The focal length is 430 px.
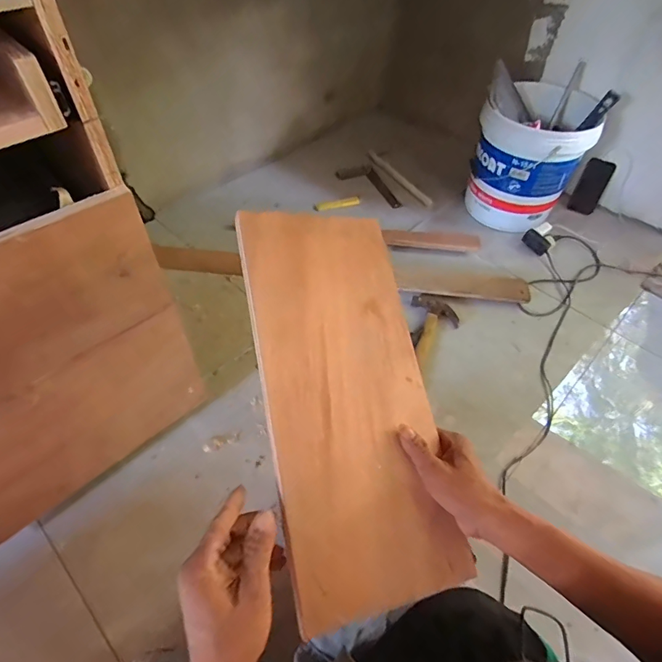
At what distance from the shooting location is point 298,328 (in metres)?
0.470

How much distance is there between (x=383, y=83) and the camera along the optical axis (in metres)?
1.627

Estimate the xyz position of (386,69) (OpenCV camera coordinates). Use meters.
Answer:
(0.211, -0.991, 1.611)

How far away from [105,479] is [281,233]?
24.59 inches

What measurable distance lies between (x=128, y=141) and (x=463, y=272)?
94.2cm

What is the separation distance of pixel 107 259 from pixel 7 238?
10.4 centimetres

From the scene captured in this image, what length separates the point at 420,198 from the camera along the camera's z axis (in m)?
1.357

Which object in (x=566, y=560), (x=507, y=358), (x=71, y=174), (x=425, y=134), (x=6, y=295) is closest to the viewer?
(x=566, y=560)

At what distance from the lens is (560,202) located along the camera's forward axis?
1.391m

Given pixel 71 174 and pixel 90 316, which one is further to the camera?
pixel 71 174

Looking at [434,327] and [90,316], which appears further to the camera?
[434,327]

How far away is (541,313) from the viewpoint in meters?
1.070

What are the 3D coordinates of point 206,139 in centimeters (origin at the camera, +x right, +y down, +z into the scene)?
(-38.2, -58.8, 130.7)

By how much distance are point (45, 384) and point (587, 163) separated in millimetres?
1461

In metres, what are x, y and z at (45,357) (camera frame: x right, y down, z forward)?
(-0.370, 0.035, 0.552)

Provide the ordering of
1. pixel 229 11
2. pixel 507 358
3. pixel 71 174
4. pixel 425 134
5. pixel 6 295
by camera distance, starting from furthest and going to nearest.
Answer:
pixel 425 134 > pixel 229 11 > pixel 507 358 > pixel 71 174 > pixel 6 295

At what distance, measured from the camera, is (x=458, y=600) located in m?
0.458

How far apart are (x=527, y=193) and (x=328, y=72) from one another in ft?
2.517

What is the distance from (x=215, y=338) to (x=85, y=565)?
48.1 cm

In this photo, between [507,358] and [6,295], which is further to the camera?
[507,358]

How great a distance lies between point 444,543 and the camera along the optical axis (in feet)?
1.440

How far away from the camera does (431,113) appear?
66.37 inches

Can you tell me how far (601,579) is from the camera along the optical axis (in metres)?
0.380
